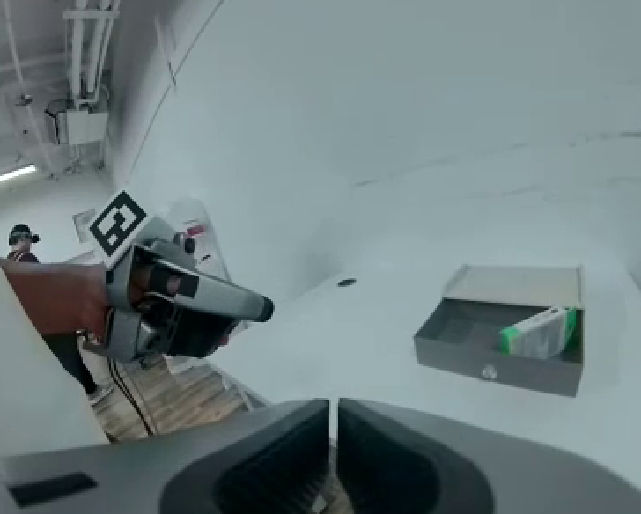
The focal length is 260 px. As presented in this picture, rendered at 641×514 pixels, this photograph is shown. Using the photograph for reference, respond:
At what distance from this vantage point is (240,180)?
3.760 ft

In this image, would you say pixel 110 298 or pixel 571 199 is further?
pixel 571 199

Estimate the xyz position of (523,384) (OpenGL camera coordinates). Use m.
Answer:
(0.227, -0.141, -0.234)

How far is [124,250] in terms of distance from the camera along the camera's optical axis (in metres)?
0.201

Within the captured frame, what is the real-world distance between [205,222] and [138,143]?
51.53 inches

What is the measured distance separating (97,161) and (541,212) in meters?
4.738

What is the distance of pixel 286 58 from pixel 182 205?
39.28 inches

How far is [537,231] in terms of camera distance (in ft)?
1.623

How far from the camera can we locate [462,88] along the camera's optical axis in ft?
1.644

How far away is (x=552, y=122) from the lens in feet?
1.341

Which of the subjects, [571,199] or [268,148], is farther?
[268,148]

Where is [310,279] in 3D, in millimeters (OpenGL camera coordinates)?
(-38, -86, -1044)

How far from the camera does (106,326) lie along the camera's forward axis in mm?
214

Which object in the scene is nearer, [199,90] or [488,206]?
[488,206]

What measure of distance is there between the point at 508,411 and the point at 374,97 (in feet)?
2.366

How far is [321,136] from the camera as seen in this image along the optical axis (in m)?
0.790

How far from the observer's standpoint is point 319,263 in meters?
0.980

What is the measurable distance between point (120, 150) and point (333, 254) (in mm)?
2980

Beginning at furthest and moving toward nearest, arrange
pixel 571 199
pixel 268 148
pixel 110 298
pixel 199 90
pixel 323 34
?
1. pixel 199 90
2. pixel 268 148
3. pixel 323 34
4. pixel 571 199
5. pixel 110 298

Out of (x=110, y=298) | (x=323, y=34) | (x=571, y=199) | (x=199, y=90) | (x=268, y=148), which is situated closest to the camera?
(x=110, y=298)

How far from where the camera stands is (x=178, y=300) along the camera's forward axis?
213 millimetres

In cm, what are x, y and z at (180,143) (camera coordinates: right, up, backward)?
(-82.9, 67.6, -143.5)

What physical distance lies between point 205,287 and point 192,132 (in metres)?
1.411
